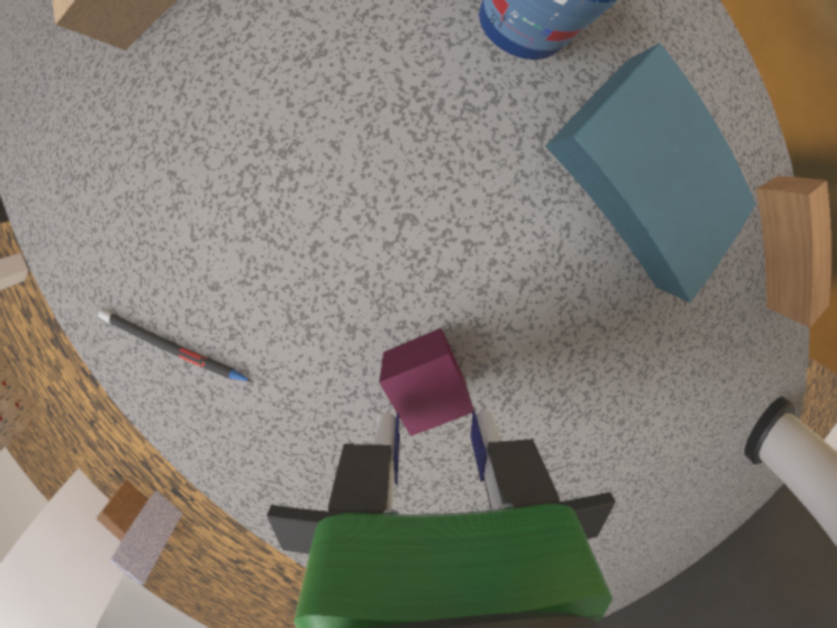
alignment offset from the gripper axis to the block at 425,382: left by 0.4 cm / up by 1.5 cm
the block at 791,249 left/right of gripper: right
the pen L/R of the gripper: left
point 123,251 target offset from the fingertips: left by 20.7 cm / up by 8.5 cm / forward by 4.6 cm
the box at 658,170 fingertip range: 16.8 cm
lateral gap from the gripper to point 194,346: left by 15.5 cm
